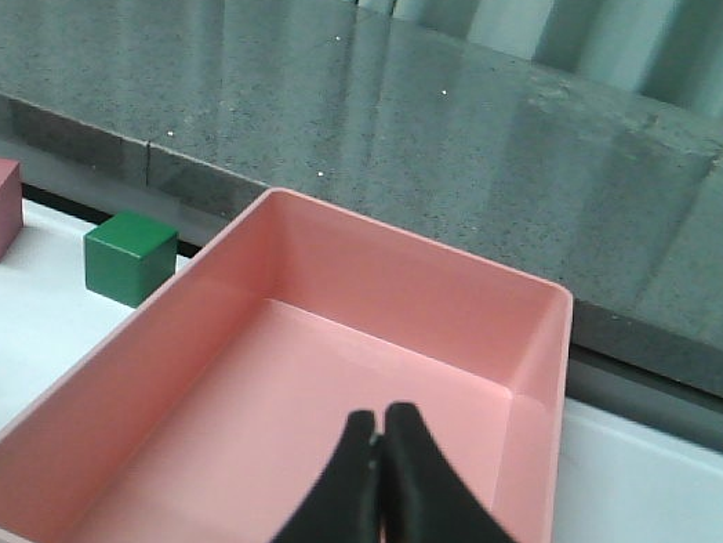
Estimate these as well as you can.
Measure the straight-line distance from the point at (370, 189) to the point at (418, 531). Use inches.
19.7
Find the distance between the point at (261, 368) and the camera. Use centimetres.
49.6
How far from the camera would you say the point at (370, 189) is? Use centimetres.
56.8
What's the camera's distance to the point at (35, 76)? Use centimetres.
60.0
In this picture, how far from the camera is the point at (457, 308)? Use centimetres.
51.7
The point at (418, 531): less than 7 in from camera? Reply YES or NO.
YES
